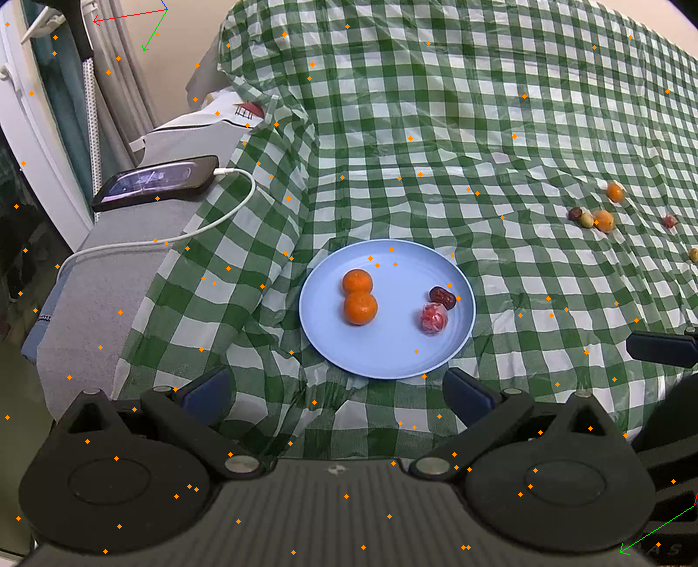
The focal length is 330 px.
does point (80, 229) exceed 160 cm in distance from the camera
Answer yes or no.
No.
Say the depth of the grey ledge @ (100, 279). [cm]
23.5
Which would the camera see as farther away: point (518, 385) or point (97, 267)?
point (518, 385)
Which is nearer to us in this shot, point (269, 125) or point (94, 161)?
point (269, 125)
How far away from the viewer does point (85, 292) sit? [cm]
22.4
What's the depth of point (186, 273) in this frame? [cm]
27.2
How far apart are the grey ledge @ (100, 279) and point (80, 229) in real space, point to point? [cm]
82.3
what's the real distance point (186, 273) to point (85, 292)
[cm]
10.0
